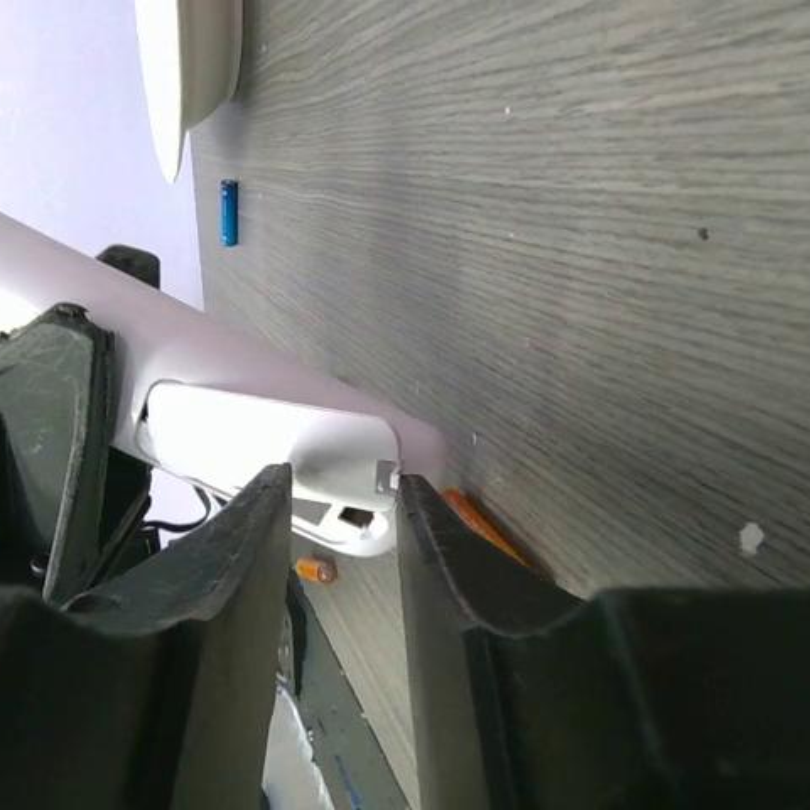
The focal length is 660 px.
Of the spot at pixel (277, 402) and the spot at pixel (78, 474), the spot at pixel (78, 474) is higher.
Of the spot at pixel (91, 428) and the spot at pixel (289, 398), the spot at pixel (289, 398) is lower.
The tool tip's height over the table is 3.9 cm.
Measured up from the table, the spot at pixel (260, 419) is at 5.4 cm.
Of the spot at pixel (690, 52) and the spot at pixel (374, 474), the spot at pixel (374, 474) is higher.
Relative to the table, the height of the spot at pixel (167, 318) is 7.1 cm.
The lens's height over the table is 8.3 cm.
